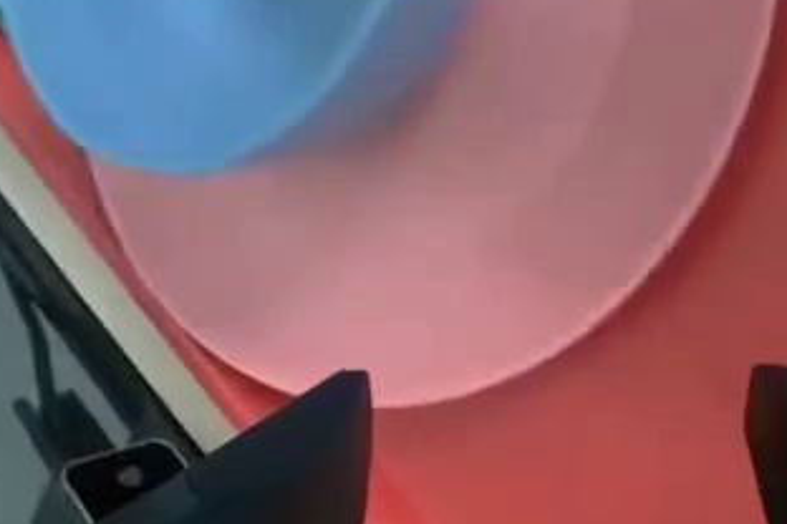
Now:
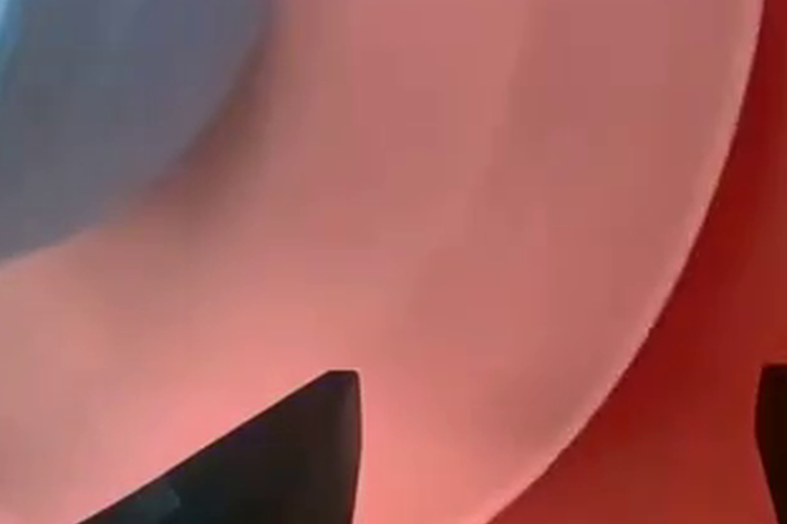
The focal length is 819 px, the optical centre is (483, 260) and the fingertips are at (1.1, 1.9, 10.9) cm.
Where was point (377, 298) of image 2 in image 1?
[484, 225]
